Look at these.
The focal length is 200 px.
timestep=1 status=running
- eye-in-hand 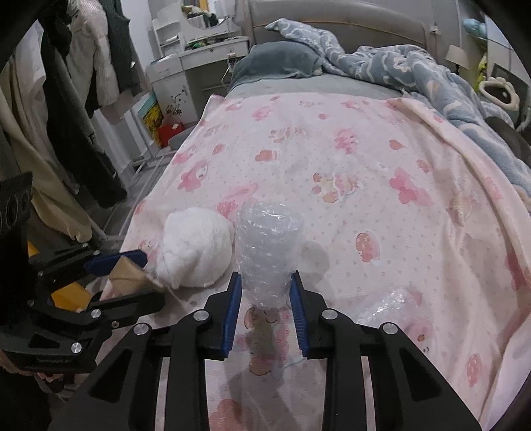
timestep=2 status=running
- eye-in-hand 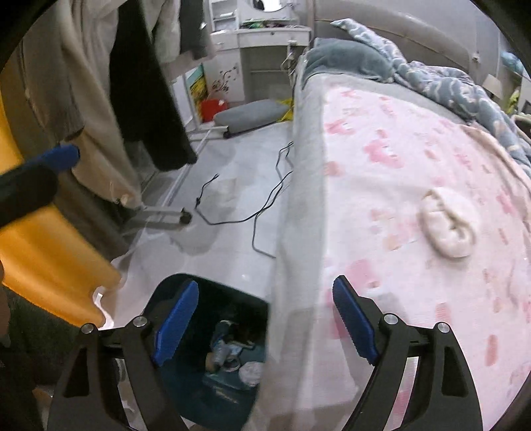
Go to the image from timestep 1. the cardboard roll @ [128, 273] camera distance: 109 millimeters
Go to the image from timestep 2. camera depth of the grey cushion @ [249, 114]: 1136 millimeters
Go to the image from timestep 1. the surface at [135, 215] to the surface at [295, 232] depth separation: 141 millimeters
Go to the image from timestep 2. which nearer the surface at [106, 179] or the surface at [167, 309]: the surface at [167, 309]
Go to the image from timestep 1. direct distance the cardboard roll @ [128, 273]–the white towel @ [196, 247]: 52 millimeters
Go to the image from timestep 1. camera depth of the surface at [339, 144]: 261 millimeters
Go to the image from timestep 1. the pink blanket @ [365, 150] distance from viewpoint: 247 millimeters
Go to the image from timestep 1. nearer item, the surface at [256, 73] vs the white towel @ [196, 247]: the white towel @ [196, 247]
